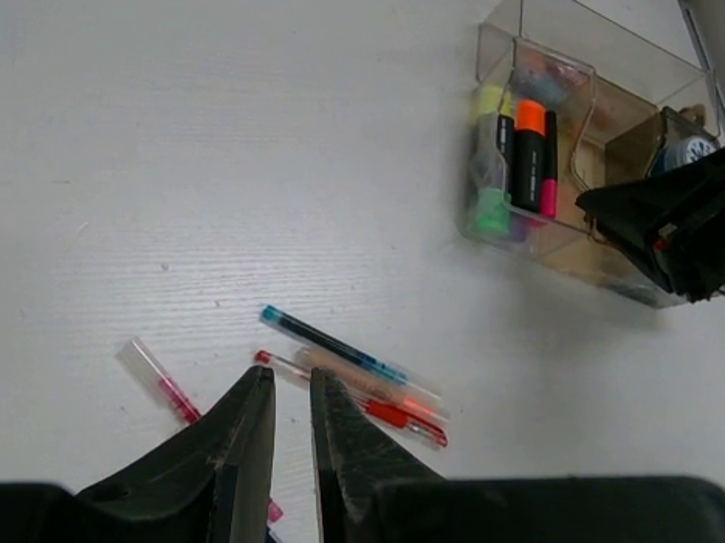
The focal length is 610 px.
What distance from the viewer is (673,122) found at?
0.551 m

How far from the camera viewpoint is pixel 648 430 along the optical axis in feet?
1.712

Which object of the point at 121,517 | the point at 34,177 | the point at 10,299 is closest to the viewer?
the point at 121,517

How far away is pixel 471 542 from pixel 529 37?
1.958 ft

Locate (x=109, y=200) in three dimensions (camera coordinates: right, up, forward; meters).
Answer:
(-0.161, 0.045, 0.376)

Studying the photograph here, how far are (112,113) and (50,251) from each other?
0.345ft

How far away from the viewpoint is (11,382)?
0.318m

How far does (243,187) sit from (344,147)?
0.092 m

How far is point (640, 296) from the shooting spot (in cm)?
55.5

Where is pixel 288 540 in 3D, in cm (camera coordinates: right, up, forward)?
(-4.5, -16.5, 35.9)

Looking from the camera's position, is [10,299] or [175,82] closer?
[10,299]

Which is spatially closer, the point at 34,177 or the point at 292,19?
the point at 34,177

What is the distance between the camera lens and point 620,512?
0.033m

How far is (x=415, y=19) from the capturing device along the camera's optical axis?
1.814ft

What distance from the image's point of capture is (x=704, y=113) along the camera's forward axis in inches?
24.66

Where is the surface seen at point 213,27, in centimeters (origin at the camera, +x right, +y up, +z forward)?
(-11.2, 18.2, 45.4)

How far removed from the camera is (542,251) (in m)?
0.508

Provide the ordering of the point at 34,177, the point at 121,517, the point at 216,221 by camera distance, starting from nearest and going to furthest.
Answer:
the point at 121,517 < the point at 34,177 < the point at 216,221

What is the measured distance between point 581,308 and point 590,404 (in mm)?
82

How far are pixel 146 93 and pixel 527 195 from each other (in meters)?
0.297

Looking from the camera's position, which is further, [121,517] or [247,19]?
[247,19]

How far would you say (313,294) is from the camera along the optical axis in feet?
1.381

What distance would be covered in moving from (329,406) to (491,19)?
1.775ft
